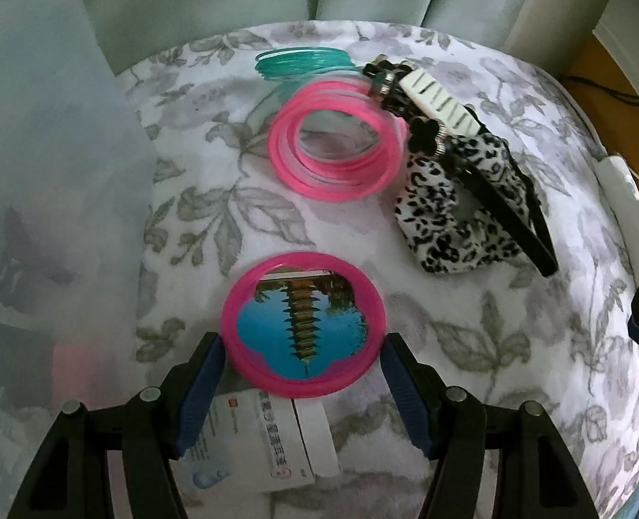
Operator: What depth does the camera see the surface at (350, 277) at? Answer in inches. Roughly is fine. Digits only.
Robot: 5
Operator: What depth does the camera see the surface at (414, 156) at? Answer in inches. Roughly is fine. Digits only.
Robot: 5
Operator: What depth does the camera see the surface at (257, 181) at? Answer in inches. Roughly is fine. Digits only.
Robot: 6
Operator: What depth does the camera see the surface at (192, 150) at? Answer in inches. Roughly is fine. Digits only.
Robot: 7
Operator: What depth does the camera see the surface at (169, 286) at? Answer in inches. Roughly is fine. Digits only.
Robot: 5
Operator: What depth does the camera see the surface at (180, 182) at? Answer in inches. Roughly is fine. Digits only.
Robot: 6
